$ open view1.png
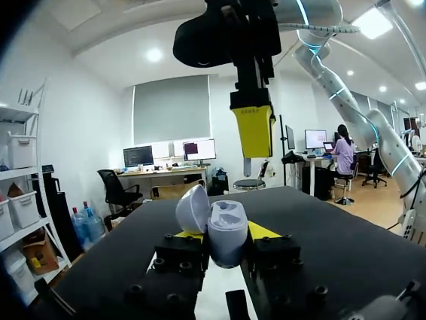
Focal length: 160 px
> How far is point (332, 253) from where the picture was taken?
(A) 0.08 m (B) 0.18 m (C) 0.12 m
B
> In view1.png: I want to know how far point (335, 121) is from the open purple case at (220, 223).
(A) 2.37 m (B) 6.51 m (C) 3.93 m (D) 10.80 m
C
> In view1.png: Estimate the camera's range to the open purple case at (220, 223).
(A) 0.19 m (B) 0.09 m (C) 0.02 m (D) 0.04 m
B
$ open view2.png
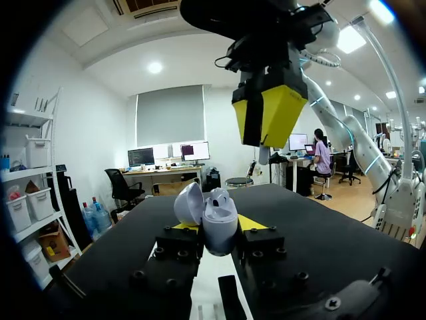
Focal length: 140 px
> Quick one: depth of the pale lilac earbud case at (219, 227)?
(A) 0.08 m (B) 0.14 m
A
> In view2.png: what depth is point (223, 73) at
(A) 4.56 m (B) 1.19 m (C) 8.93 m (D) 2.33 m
D
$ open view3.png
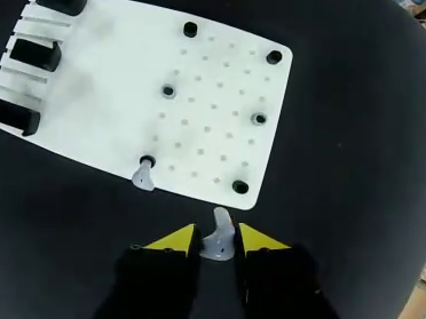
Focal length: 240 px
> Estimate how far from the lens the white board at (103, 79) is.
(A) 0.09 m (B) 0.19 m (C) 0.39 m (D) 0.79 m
B
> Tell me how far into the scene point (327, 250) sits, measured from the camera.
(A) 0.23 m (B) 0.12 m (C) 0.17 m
A
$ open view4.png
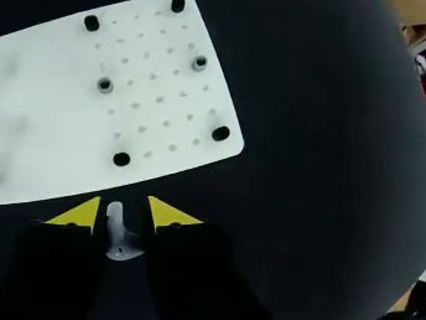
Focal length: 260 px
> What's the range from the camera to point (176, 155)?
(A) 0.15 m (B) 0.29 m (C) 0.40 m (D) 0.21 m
D
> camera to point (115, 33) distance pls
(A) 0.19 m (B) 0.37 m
A
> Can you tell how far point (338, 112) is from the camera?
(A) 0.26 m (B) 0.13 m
A
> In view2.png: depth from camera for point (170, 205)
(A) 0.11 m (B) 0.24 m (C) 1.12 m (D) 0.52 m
D
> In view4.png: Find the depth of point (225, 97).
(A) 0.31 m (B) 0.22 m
B
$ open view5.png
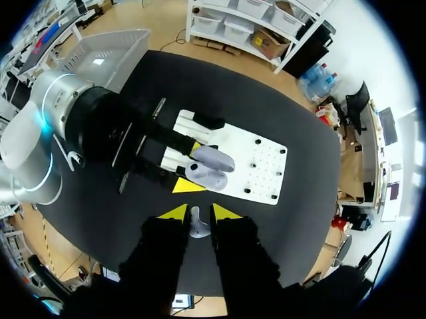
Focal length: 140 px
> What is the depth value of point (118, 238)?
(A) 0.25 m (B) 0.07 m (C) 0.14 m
A
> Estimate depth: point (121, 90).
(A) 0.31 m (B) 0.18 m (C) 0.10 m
A
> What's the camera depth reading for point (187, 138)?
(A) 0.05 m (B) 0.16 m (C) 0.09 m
B
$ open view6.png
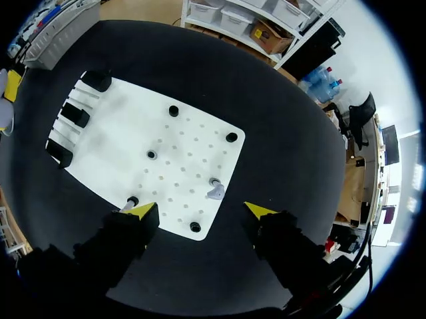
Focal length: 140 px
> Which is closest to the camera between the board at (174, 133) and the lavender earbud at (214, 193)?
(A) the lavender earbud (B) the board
A
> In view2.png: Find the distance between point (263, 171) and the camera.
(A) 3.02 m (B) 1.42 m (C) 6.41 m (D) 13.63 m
A
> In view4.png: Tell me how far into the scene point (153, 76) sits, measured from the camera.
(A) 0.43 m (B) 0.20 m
B
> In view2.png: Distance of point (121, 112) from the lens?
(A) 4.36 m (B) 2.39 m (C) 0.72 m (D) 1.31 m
B
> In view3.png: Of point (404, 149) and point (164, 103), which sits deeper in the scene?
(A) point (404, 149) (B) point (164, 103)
A
